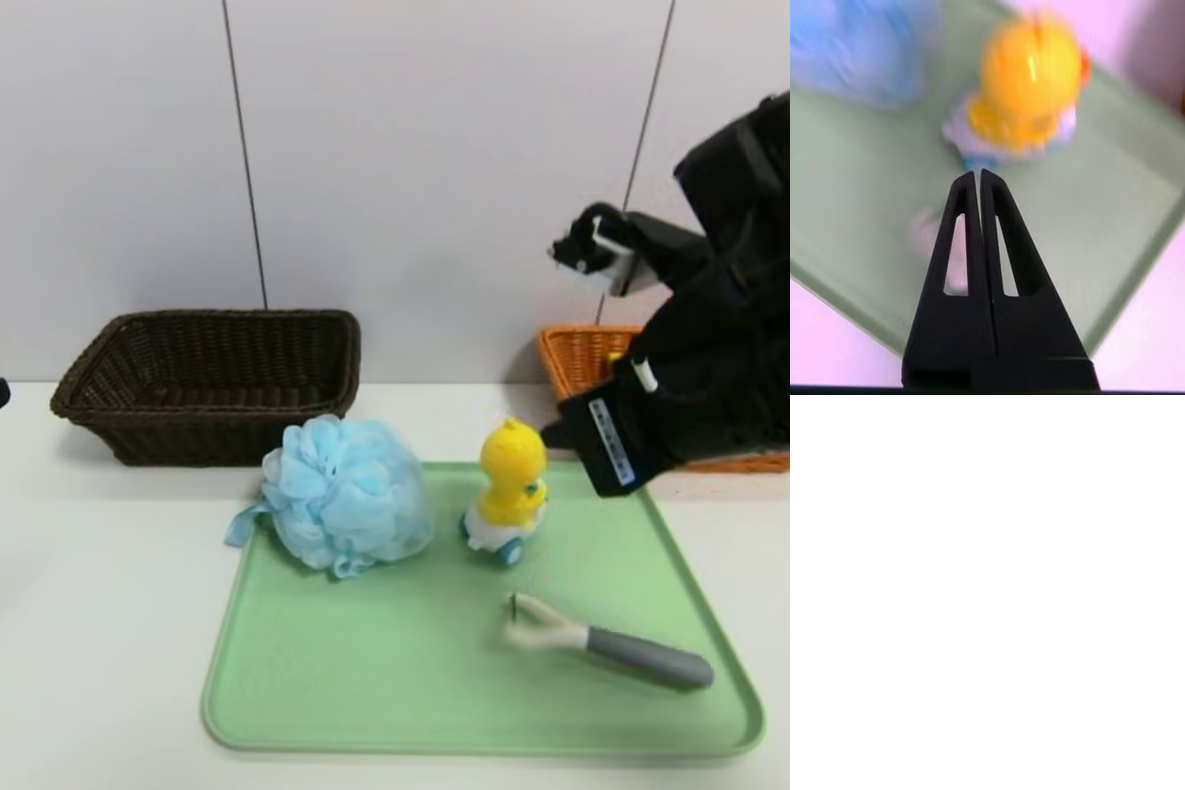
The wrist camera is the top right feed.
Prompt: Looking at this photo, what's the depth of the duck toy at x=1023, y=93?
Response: ~0.163 m

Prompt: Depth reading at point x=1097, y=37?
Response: ~0.295 m

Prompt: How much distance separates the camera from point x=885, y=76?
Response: ~0.217 m

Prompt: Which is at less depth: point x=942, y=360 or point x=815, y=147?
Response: point x=942, y=360

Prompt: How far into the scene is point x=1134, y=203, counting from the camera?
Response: ~0.286 m

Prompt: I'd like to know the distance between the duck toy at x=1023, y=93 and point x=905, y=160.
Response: ~0.137 m

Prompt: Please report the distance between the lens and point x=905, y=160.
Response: ~0.273 m

